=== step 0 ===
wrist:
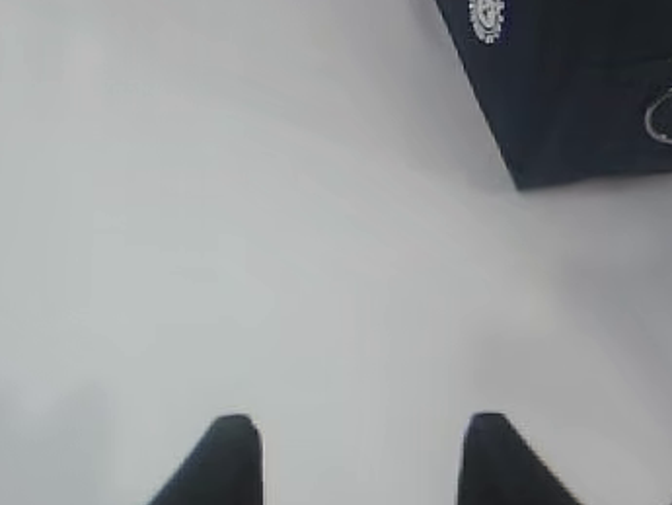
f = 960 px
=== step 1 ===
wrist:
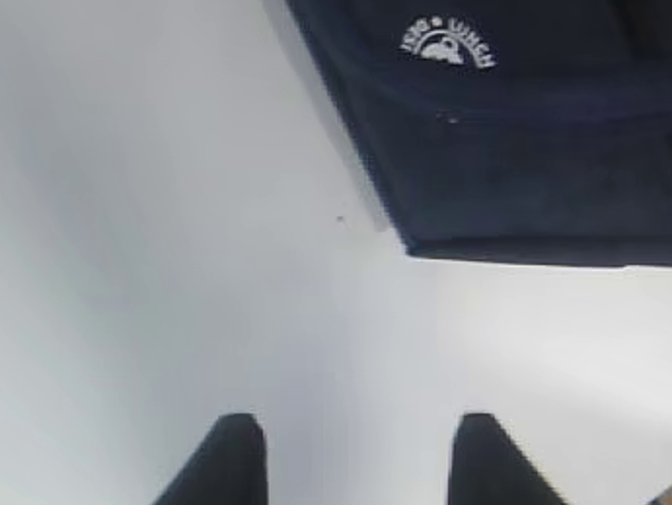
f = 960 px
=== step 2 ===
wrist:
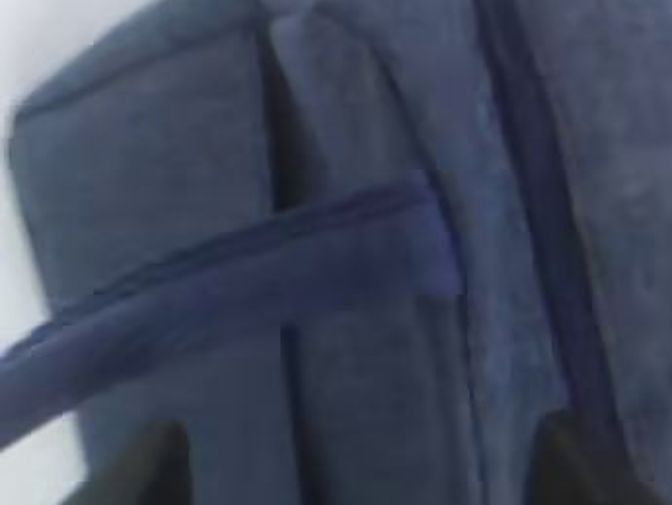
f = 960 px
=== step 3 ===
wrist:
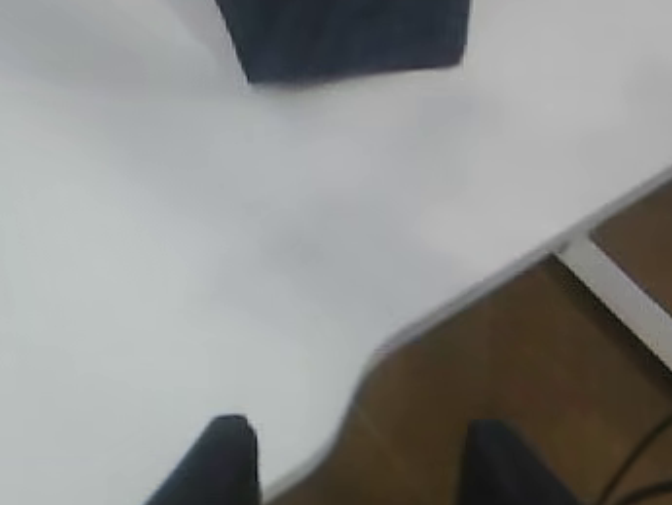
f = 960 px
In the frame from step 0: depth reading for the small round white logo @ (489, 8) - 404 millimetres
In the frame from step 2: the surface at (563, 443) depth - 107 millimetres
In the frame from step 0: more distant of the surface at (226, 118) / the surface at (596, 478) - The surface at (226, 118)
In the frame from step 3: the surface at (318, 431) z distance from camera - 402 millimetres
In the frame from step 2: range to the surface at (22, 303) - 310 millimetres
